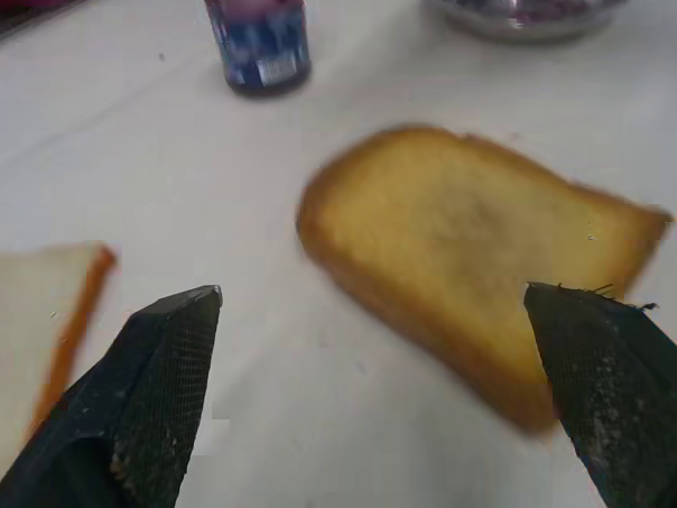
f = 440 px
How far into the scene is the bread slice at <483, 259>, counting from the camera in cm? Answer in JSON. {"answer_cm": 17.4}
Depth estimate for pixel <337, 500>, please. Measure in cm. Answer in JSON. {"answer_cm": 14.3}
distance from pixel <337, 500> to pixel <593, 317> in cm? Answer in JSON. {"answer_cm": 10.6}
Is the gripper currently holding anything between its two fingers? No, it's empty.
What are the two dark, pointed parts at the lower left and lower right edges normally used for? Gripping and picking things up.
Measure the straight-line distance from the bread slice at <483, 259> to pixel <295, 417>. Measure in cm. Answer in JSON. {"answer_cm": 9.3}
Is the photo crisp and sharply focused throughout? No, much of it looks soft and blurry.
